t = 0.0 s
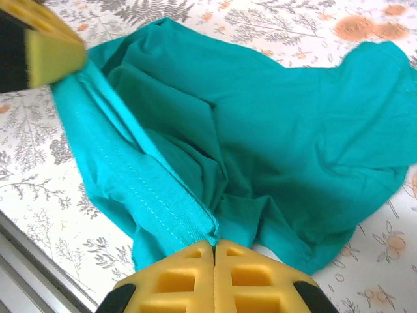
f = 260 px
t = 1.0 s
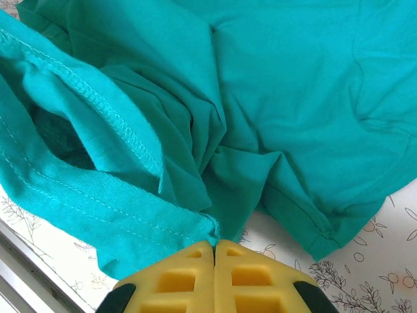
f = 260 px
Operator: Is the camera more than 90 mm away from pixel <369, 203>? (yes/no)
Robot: yes
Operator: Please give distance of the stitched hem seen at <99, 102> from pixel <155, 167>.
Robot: That's roughly 35 mm.
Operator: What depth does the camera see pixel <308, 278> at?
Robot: Estimated at 66 mm.
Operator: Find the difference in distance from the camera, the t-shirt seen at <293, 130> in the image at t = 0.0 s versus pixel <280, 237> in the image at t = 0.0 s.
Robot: Something like 45 mm.
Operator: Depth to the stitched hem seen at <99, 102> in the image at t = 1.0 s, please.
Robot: It's about 101 mm away.
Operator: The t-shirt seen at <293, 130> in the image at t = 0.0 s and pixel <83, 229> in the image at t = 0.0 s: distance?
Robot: The distance is about 259 mm.
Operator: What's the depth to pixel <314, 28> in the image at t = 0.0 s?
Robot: Maybe 342 mm.
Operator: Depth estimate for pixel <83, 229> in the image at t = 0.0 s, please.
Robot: It's about 289 mm away.
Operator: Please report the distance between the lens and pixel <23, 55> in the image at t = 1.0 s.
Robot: I'd say 100 mm.
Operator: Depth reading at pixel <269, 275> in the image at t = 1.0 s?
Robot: 69 mm.
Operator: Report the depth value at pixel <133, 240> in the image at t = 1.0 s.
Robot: Somewhere near 101 mm.
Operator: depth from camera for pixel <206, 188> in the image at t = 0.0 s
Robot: Pixel <206, 188> in the image at t = 0.0 s sits about 212 mm away.
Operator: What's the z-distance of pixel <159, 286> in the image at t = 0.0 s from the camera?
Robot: It's about 67 mm away.
